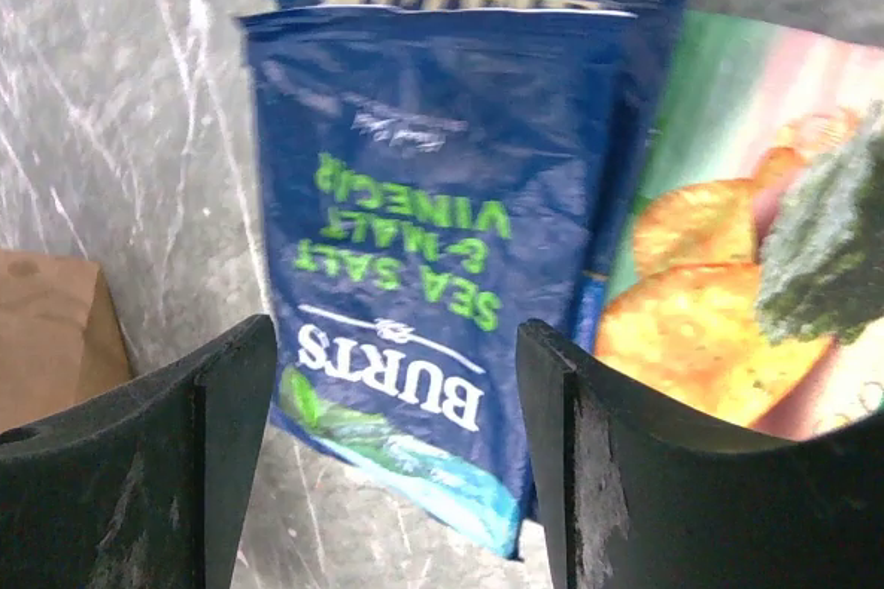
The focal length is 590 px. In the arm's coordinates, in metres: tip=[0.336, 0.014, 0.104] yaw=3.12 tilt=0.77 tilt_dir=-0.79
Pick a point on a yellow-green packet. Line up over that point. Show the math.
Yellow-green packet: pixel (734, 291)
Spot straight below the gripper: (493, 266)
Offset right in the picture ≈ 0.066 m
Offset up in the picture ≈ 0.002 m
Picture right, in the arm's axes = (cos(yaw), sin(yaw)) = (cos(3.12), sin(3.12)) = (-1.000, 0.022)
Picture up, in the arm's axes = (-sin(yaw), cos(yaw)) = (-0.022, -1.000)
Move = offset right × picture right + offset up × picture up = 0.066 × (-1.000, 0.022) + 0.002 × (-0.022, -1.000) = (-0.066, -0.001) m
Target = tip + move = (0.336, 0.014) + (-0.066, -0.001) = (0.270, 0.013) m
Length of the move = √((-0.066)² + (-0.001)²) = 0.066 m
Lined up before the move (within 0.02 m)? 0.066 ≥ 0.02, so no
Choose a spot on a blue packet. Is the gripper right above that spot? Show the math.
Blue packet: pixel (424, 245)
Spot straight below the gripper: (493, 266)
Offset right in the picture ≈ -0.025 m
Offset up in the picture ≈ 0.002 m
Picture right, in the arm's axes = (cos(yaw), sin(yaw)) = (cos(3.12), sin(3.12)) = (-1.000, 0.022)
Picture up, in the arm's axes = (-sin(yaw), cos(yaw)) = (-0.022, -1.000)
Move = offset right × picture right + offset up × picture up = -0.025 × (-1.000, 0.022) + 0.002 × (-0.022, -1.000) = (0.025, -0.003) m
Target = tip + move = (0.336, 0.014) + (0.025, -0.003) = (0.361, 0.011) m
Length of the move = √(0.025² + (-0.003)²) = 0.025 m
Lined up (within 0.02 m)? 0.025 ≥ 0.02, so no
